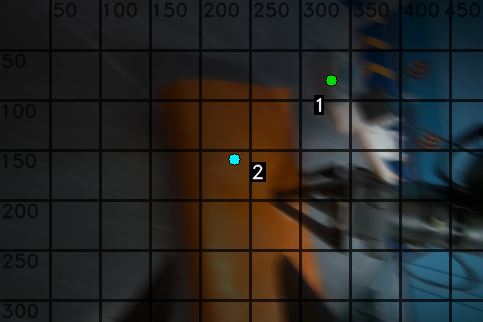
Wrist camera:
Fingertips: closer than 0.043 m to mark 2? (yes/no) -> no
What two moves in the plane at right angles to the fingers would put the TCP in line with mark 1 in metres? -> Jog 0.229 m right and 0.056 m up.
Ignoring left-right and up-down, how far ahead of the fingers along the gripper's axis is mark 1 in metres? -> 0.366 m forward.
